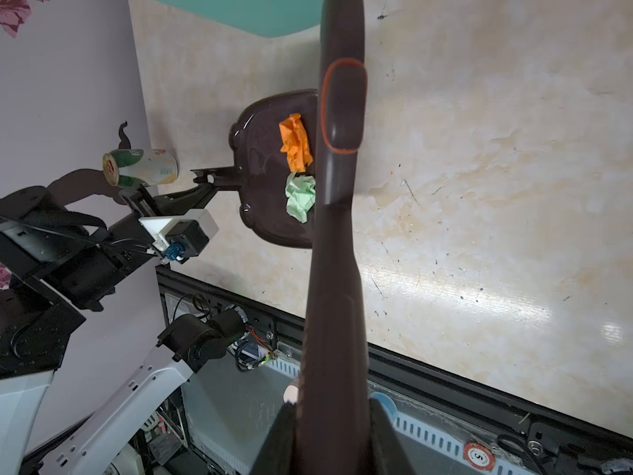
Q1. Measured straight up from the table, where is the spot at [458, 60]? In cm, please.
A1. 0.0 centimetres.

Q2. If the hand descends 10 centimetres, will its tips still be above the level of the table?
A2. Yes.

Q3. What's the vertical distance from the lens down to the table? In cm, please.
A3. 37.2 centimetres.

